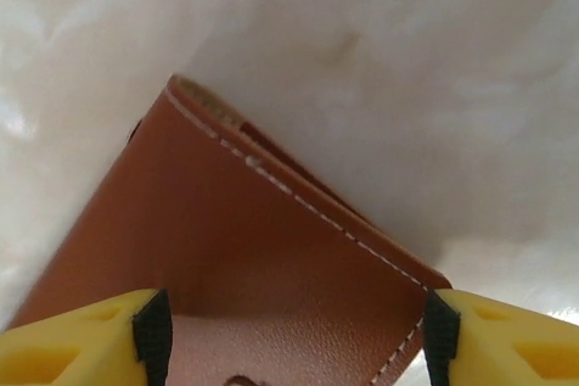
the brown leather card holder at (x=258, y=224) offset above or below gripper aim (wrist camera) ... 0.011 meters up.
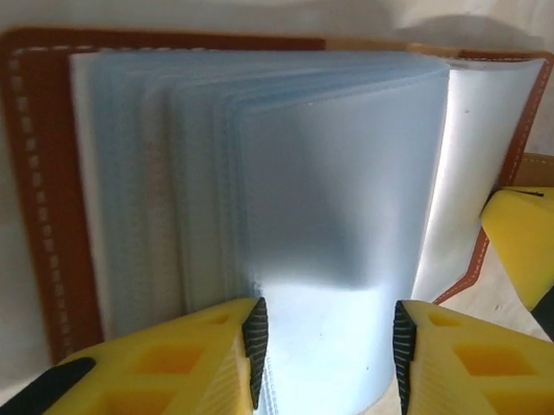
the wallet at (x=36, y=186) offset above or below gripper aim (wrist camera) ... 0.039 meters up.
